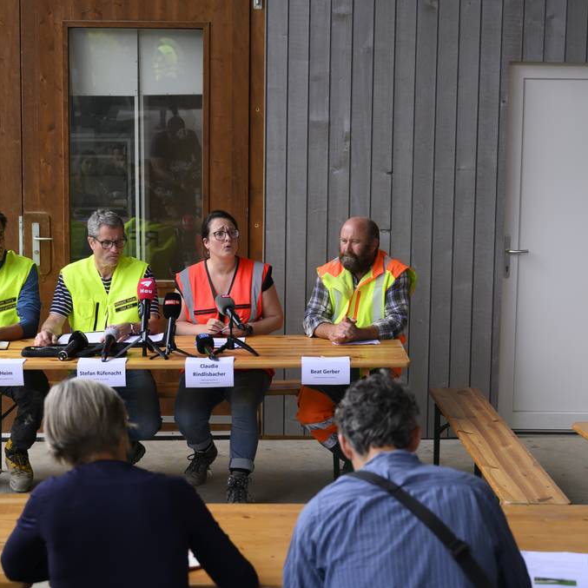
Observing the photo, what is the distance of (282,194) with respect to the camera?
5.18 meters

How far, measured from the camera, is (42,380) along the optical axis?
434 centimetres

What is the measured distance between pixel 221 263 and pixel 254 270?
6.7 inches

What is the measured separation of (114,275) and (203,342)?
874 mm

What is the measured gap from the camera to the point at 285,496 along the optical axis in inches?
169

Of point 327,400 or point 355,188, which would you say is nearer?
point 327,400

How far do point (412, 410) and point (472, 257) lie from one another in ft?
11.6

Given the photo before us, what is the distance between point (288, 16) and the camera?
506 cm

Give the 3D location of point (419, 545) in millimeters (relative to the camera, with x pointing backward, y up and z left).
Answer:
(-1617, -465, -232)

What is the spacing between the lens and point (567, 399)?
17.8 feet

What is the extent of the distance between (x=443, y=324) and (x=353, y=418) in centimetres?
356

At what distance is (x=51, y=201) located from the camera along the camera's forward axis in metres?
5.18

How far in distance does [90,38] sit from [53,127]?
56cm

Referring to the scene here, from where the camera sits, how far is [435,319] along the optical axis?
528cm

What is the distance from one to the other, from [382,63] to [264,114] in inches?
29.6

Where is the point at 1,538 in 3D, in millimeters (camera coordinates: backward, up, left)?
(-2150, -603, 721)

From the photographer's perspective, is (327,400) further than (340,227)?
No

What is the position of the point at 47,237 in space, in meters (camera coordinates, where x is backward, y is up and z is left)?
(-5.19, 0.34, 1.47)

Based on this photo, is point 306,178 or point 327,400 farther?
point 306,178

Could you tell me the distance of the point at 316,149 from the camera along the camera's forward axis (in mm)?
5157

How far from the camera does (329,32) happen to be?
5.09 m
